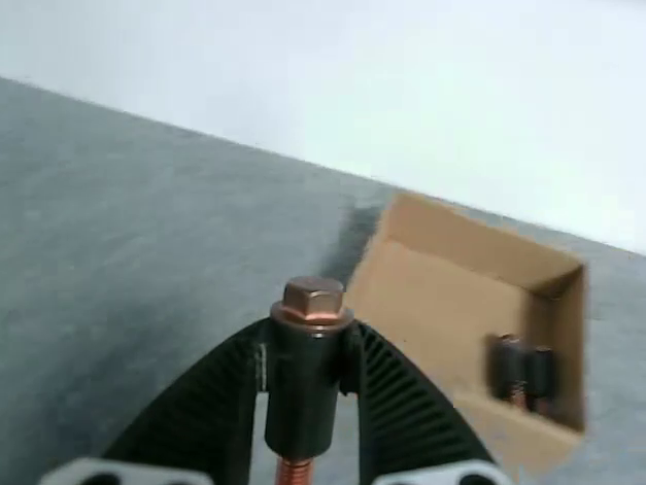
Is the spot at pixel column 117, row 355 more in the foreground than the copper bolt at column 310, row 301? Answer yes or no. No.
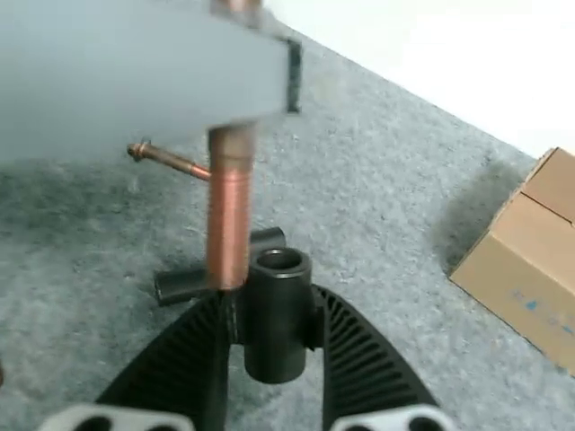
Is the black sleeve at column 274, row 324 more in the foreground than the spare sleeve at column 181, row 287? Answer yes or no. Yes.
